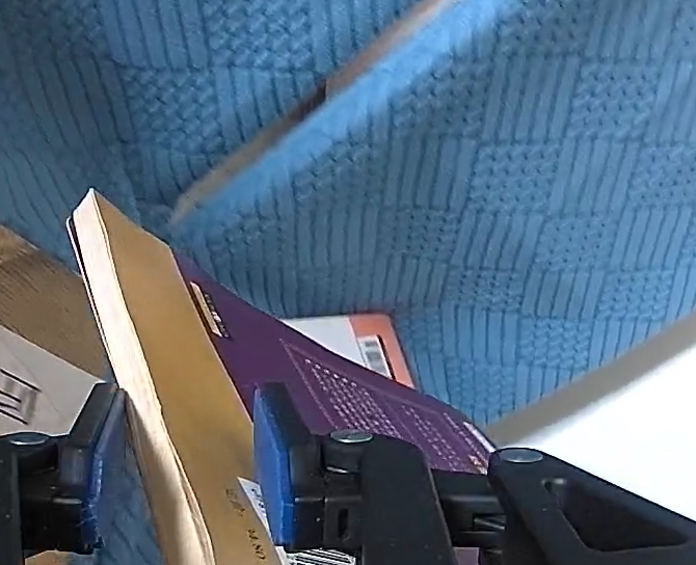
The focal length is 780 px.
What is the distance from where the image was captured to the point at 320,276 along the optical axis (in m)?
0.594

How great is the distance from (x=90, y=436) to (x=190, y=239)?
43.6cm

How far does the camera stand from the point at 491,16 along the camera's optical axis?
1.380ft

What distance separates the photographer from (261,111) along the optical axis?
0.489 m

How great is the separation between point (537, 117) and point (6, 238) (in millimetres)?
336

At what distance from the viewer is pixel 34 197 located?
1.471 feet

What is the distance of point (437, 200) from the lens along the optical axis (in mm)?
540

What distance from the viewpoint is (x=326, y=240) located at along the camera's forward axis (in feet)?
1.822

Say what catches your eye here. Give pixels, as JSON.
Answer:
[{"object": "purple book", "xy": [297, 383]}]

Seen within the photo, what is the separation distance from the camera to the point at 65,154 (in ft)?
1.588

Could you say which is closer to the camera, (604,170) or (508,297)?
(604,170)

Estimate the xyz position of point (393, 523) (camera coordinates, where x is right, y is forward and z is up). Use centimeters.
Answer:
(0.6, 8.2, -2.6)

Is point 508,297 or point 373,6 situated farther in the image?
point 508,297

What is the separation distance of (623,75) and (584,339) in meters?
0.249

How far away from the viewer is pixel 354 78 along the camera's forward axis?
0.464 m

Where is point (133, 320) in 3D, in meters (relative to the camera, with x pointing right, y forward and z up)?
(-0.042, 0.152, -0.008)

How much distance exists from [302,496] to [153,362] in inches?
2.20

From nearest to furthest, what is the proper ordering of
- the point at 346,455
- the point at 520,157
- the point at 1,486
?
1. the point at 1,486
2. the point at 346,455
3. the point at 520,157
